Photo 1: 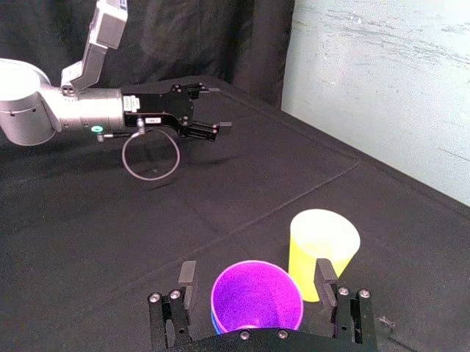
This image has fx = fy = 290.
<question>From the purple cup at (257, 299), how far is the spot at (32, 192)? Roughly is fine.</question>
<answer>Close to 0.37 metres.</answer>
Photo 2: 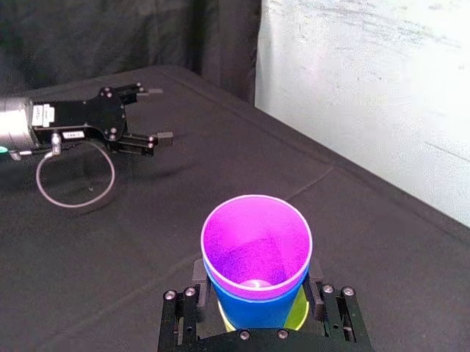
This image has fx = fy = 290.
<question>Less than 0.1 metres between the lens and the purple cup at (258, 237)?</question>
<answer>No.</answer>
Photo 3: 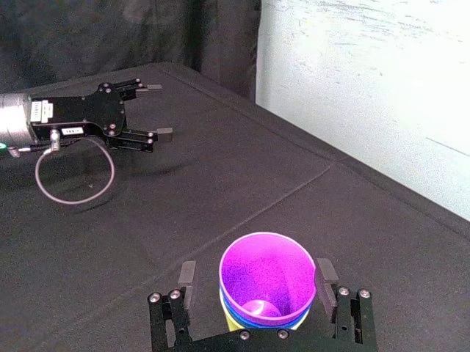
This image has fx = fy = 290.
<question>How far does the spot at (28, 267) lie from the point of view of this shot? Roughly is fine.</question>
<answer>That's 0.30 metres.</answer>
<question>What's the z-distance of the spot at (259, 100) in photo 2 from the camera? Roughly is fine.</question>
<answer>Roughly 1.01 metres from the viewpoint.</answer>
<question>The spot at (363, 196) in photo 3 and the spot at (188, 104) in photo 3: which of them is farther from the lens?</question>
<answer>The spot at (188, 104) in photo 3 sits farther back.</answer>
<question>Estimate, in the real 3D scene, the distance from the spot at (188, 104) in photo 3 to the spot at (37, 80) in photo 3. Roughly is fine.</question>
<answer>They're about 0.36 metres apart.</answer>
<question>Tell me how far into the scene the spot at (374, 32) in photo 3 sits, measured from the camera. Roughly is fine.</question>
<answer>Its depth is about 0.62 metres.</answer>
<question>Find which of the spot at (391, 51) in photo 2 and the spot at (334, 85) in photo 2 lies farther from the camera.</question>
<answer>The spot at (334, 85) in photo 2 lies farther out.</answer>
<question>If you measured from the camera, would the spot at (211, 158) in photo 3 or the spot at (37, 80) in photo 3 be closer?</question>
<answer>Looks like the spot at (211, 158) in photo 3.</answer>
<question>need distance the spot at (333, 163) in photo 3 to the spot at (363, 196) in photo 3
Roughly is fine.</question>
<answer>Just about 0.08 metres.</answer>
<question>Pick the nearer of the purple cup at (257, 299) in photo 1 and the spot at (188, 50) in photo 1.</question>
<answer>The purple cup at (257, 299) in photo 1, it seems.</answer>
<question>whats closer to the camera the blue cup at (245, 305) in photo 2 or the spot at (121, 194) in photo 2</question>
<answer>The blue cup at (245, 305) in photo 2 is in front.</answer>
